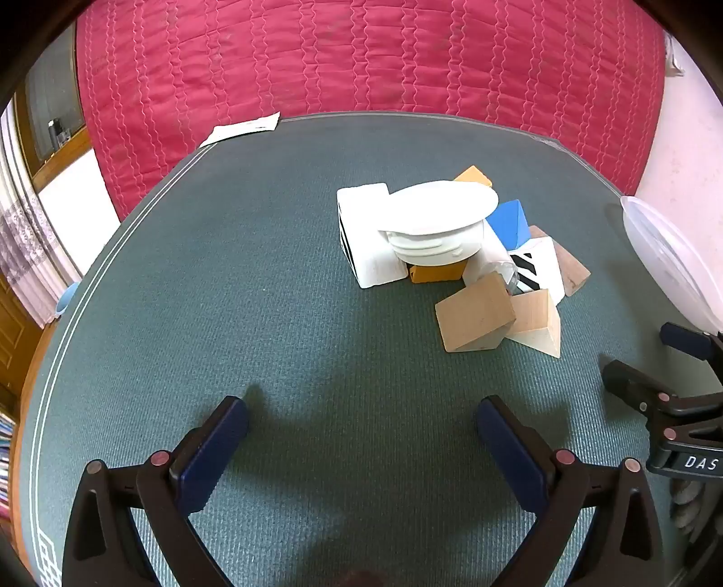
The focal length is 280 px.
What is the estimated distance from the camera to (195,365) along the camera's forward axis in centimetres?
12.6

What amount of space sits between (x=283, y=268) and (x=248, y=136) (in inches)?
14.69

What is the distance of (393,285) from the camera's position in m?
0.156

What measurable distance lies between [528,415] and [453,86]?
2.059 ft

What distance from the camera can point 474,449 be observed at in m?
0.102

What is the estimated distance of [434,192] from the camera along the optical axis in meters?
0.131

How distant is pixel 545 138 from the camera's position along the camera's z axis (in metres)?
0.437

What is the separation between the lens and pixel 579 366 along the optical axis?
0.399ft

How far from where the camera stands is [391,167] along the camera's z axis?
25.5cm

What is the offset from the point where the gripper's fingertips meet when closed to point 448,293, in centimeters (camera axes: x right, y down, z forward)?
(4.8, -4.8, 2.2)

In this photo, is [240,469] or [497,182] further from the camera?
[497,182]

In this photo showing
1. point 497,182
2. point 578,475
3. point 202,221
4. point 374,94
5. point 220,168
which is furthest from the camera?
point 374,94

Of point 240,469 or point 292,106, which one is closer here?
point 240,469

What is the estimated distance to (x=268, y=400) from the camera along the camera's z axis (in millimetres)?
116

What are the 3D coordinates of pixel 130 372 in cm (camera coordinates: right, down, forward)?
(-13.9, 3.3, 12.1)

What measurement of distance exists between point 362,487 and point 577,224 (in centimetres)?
29.3

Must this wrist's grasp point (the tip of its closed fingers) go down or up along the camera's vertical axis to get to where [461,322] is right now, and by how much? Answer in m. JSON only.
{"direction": "up", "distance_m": 0.032}

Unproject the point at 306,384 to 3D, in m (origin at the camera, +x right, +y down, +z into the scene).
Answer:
(-0.026, 0.031, 0.122)

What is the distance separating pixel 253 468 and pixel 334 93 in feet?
2.006

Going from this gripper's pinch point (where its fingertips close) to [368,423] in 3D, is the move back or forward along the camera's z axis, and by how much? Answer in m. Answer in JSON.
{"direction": "back", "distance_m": 0.019}

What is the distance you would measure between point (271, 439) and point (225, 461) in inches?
1.01

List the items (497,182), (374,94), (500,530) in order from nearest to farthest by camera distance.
(500,530) < (497,182) < (374,94)

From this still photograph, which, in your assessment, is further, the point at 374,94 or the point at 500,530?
the point at 374,94

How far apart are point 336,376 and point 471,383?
0.063 meters

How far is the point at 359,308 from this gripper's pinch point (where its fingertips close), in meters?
0.043

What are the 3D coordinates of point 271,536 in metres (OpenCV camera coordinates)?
(-0.036, 0.087, 0.080)

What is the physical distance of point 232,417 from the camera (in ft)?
0.309
